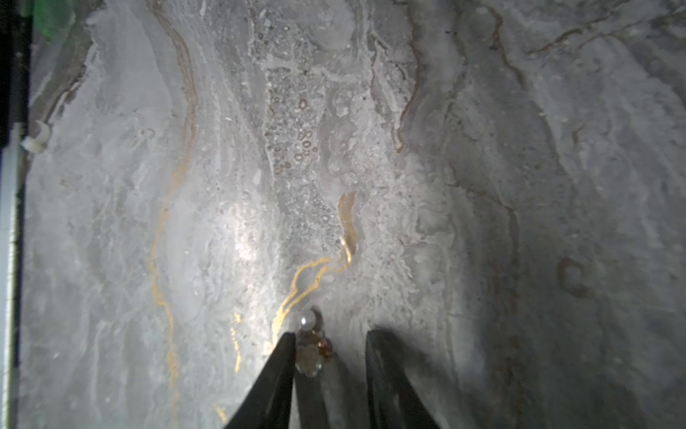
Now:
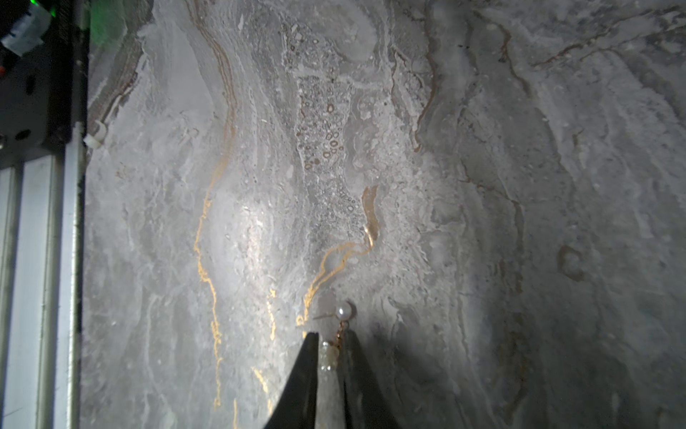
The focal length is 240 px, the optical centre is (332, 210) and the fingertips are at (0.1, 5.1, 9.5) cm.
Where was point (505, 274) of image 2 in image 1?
[499, 291]
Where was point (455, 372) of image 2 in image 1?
[443, 406]
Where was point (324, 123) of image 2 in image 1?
[296, 121]
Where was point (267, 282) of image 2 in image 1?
[231, 305]
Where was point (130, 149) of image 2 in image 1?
[77, 153]
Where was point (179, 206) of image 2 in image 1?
[132, 218]
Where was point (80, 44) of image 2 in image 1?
[20, 33]
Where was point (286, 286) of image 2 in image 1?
[253, 309]
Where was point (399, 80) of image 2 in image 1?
[379, 71]
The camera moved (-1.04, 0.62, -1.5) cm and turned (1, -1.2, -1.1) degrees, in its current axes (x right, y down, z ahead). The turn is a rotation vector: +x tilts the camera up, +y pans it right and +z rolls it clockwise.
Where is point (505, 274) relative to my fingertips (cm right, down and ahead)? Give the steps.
Same point in image 1: (499, 291)
Lens distortion: small
Without the rotation = (499, 291) rotated by (-1, 1.2, 1.1) degrees = (506, 300)
Parallax in y = 300 - 274 = 26 px
Pixels from centre = 300 - 210 = 90 px
Depth = (focal length × move down - pixels from centre × move ahead) / parallax = (240 × 0.62 - 90 × (-1.5)) / 26 = (148.8 - (-135)) / 26 = 283.8 / 26 = 10.9 cm
Right of the camera ≈ 7.9 cm
Down from the camera ≈ 2.7 cm
From the fingertips = (right, down, depth) - fingertips = (7.9, 2.7, 10.9) - (0.1, 5.1, 9.5) = (7.8, -2.4, 1.4) cm
Between the fingers? no
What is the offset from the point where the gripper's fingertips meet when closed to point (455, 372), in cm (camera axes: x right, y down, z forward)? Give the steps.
Same point in image 1: (443, 406)
Lens distortion: small
Without the rotation = (443, 406) rotated by (-1, 1.2, 1.1) degrees = (447, 417)
Parallax in y = 417 - 372 = 45 px
Pixels from centre = 417 - 210 = 207 px
Depth = (focal length × move down - pixels from centre × move ahead) / parallax = (240 × 0.62 - 207 × (-1.5)) / 45 = (148.8 - (-310.5)) / 45 = 459.3 / 45 = 10.2 cm
Right of the camera ≈ 5.2 cm
Down from the camera ≈ 6.4 cm
From the fingertips = (right, down, depth) - fingertips = (5.2, 6.4, 10.2) - (0.1, 5.1, 9.5) = (5.1, 1.3, 0.7) cm
Between the fingers? no
